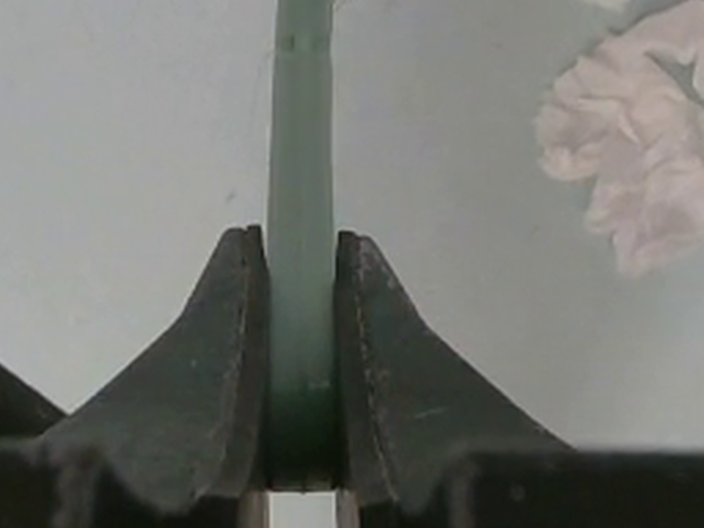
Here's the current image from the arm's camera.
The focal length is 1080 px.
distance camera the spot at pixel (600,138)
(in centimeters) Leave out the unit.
40.0

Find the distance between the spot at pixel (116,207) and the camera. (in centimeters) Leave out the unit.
45.9

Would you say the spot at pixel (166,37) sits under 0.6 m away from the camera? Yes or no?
Yes.

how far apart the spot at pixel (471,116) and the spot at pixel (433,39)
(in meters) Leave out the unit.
0.034

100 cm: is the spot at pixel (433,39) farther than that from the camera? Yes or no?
No.

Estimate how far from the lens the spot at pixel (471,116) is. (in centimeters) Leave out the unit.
41.3

